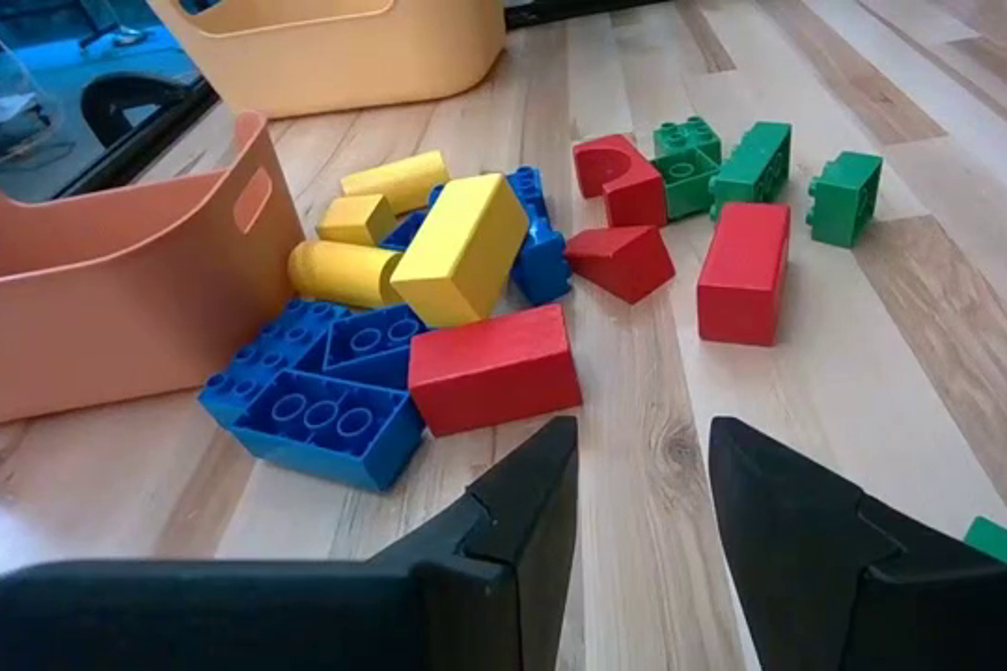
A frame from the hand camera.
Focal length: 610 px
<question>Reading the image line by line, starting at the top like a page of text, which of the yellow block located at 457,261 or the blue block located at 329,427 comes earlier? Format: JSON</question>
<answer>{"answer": "the yellow block"}</answer>
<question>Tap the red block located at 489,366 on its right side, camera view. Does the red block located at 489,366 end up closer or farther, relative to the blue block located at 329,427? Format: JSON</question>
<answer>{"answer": "closer"}</answer>
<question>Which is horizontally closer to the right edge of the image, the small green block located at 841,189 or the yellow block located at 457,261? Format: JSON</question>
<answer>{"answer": "the small green block"}</answer>
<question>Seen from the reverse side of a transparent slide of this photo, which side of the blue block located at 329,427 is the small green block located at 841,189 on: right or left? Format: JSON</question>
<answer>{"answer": "left"}</answer>
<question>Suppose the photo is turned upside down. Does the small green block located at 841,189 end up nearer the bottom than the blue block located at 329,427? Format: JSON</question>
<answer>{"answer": "yes"}</answer>
